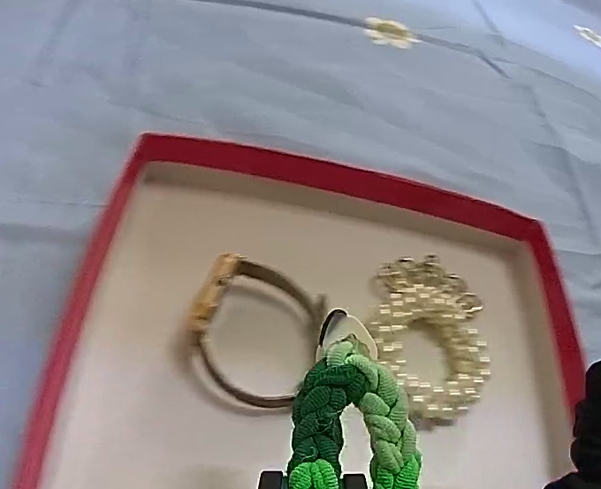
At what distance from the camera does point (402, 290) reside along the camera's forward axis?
244mm

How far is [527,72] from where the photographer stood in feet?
1.454

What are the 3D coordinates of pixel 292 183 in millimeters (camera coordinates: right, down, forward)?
(-4, -31, 273)

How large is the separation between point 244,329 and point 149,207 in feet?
0.258

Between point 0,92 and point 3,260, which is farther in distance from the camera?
point 0,92

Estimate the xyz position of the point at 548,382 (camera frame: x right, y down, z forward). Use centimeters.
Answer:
(11.7, 6.1, 23.2)

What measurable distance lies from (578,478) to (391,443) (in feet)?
0.231

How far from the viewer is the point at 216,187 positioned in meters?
0.270

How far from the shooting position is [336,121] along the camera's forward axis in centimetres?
32.8

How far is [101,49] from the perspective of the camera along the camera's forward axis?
0.329 metres

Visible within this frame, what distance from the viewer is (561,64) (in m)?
0.484

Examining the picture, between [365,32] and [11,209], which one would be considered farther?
[365,32]

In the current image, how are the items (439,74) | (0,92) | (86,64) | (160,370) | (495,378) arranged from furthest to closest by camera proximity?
(439,74)
(86,64)
(0,92)
(495,378)
(160,370)

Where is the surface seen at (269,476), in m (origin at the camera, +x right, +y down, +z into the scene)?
(-0.007, 0.049, 0.110)

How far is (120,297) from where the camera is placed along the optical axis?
21.9 cm

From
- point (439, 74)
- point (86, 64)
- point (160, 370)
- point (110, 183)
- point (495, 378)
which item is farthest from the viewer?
point (439, 74)

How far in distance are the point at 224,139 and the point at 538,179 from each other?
0.206 meters

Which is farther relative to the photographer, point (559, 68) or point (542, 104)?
point (559, 68)

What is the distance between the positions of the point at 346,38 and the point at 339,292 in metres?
0.237

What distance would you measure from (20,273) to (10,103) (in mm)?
128

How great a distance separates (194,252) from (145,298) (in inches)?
1.30

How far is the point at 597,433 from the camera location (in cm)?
13.7

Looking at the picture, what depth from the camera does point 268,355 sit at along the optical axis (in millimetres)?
217
